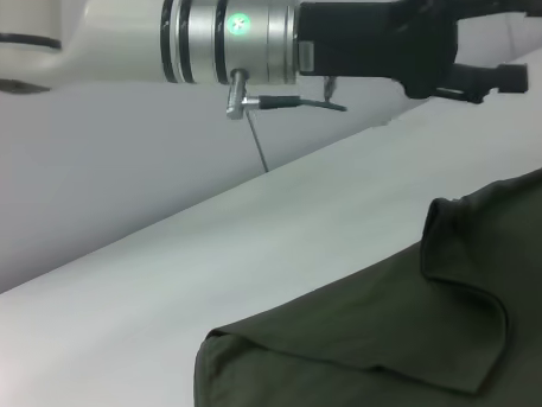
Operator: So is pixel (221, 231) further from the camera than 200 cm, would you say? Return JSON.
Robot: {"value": false}
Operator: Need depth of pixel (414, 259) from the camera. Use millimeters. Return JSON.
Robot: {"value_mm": 609}
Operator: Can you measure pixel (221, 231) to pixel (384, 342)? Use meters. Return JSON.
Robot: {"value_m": 0.337}
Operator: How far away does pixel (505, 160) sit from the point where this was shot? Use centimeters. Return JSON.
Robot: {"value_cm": 74.8}
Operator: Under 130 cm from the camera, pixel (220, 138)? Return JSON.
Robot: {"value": true}
